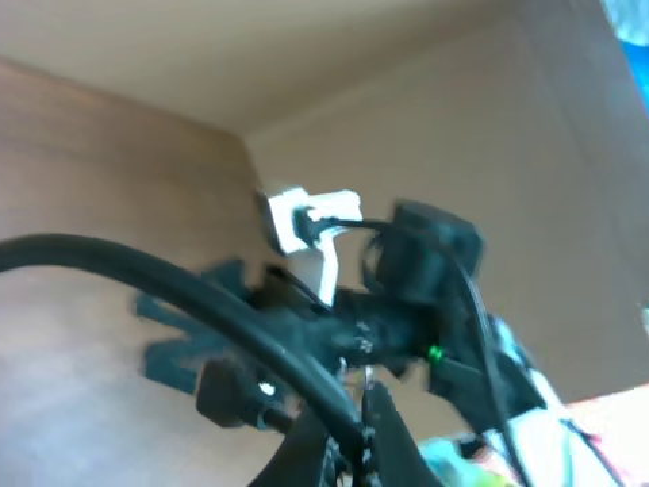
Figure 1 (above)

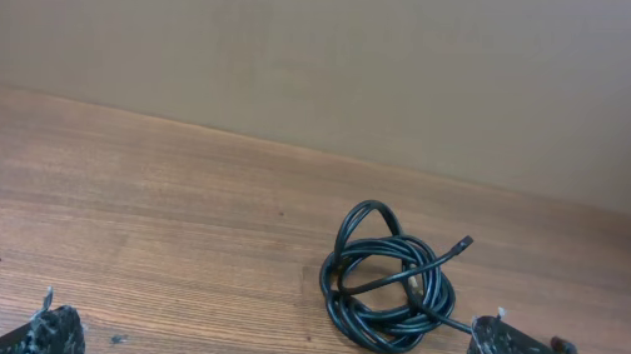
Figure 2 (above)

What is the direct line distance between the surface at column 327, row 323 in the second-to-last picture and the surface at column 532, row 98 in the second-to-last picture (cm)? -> 77.5 centimetres
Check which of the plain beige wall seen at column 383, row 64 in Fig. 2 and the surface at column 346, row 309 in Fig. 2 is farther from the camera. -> The plain beige wall seen at column 383, row 64 in Fig. 2
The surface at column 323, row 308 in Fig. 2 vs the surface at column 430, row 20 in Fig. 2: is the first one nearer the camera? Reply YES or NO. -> YES
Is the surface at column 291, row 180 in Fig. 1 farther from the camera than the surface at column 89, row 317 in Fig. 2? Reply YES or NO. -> YES
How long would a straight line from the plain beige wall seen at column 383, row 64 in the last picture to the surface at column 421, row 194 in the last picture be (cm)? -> 19.3 centimetres
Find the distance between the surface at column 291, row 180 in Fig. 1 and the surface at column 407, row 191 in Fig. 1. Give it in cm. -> 26.7 centimetres
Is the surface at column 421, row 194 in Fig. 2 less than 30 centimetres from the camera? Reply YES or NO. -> NO
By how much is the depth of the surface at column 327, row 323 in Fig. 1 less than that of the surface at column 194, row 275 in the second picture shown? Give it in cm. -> 5.7 centimetres
